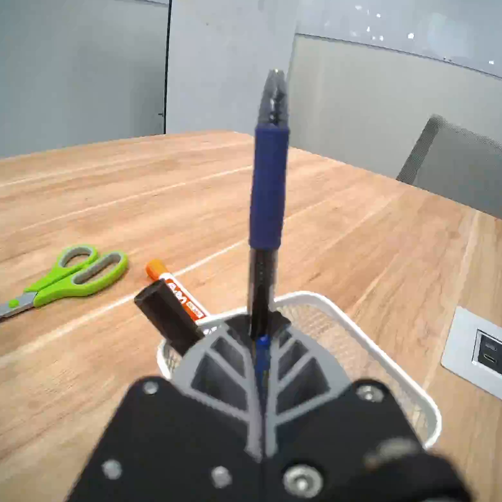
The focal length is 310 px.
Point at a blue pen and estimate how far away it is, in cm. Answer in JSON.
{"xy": [272, 123], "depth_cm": 8.6}
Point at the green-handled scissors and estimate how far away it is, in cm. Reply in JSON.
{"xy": [75, 281], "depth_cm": 29.1}
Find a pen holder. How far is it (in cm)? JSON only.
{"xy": [309, 312], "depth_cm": 17.2}
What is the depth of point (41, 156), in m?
0.582
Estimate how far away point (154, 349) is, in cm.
25.4
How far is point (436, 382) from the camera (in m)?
0.264
